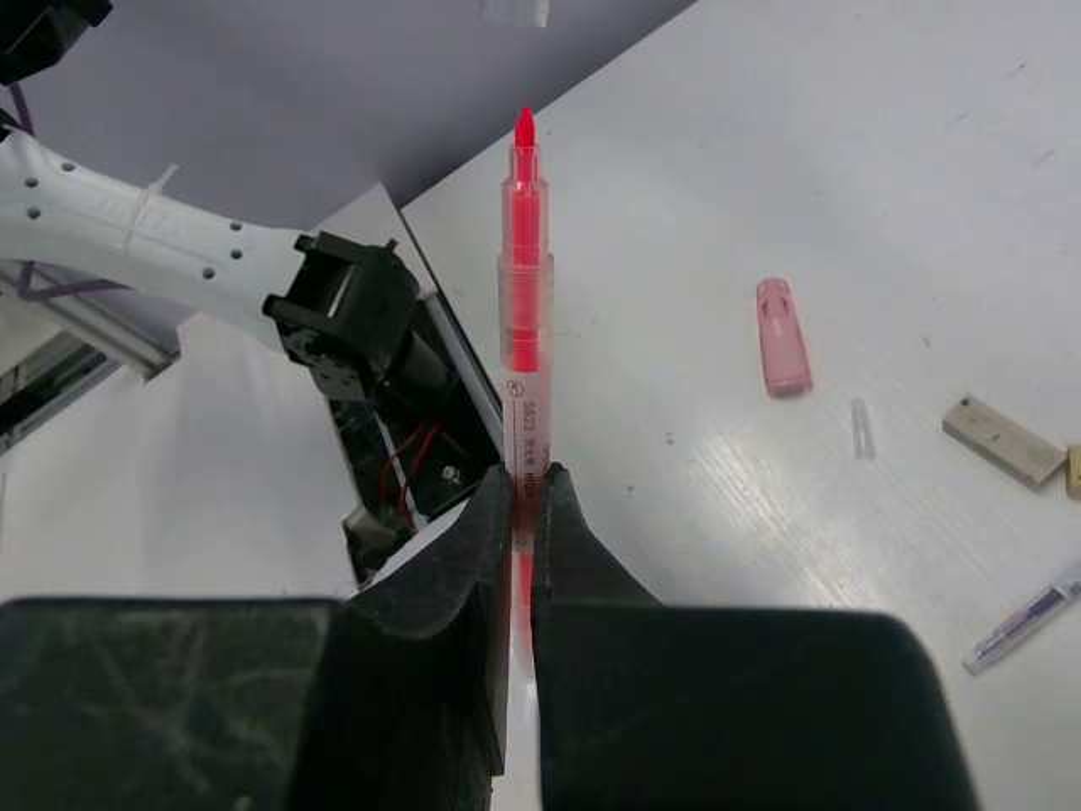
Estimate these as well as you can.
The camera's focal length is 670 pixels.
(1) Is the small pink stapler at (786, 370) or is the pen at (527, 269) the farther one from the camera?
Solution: small pink stapler
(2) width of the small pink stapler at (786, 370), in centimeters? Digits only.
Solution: 2.4
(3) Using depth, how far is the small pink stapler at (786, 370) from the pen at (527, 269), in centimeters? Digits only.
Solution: 31.8
